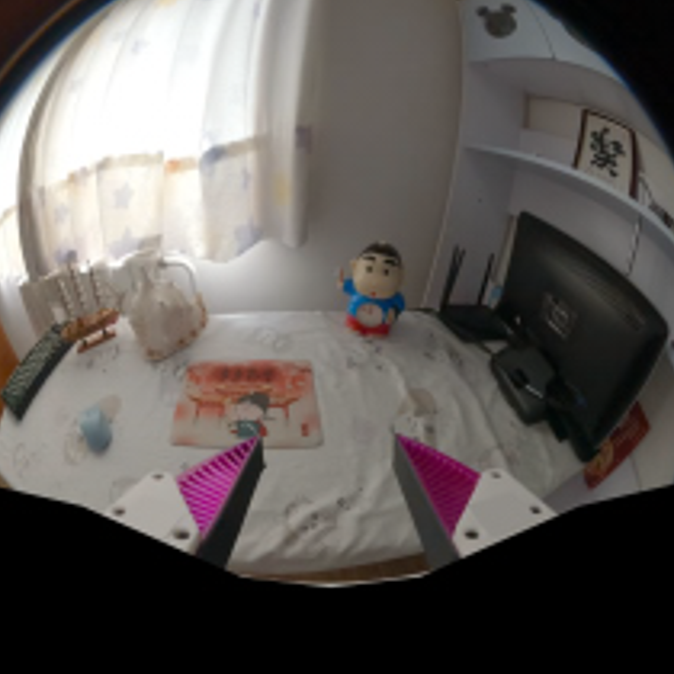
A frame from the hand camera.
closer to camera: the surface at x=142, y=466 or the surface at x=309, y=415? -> The surface at x=142, y=466.
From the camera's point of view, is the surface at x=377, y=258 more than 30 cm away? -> Yes.
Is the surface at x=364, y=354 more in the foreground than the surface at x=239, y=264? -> Yes.
